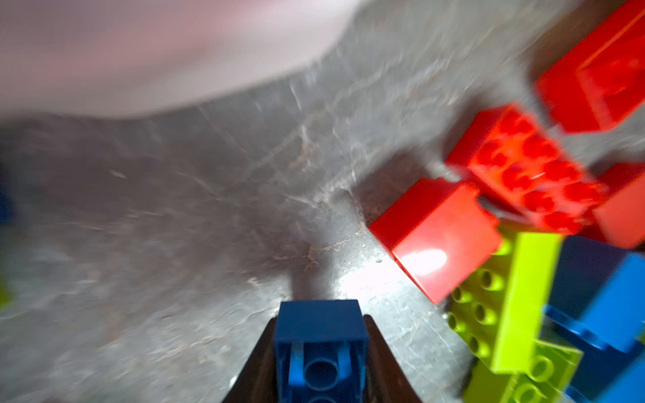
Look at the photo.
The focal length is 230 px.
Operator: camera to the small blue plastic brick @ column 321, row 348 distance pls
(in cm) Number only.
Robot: 7.9
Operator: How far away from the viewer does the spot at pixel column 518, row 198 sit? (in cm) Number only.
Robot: 10.5
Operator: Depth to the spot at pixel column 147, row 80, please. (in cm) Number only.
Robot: 9.9
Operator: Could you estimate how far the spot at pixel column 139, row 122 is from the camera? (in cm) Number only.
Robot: 10.3
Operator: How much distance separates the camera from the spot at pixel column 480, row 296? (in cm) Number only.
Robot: 11.2
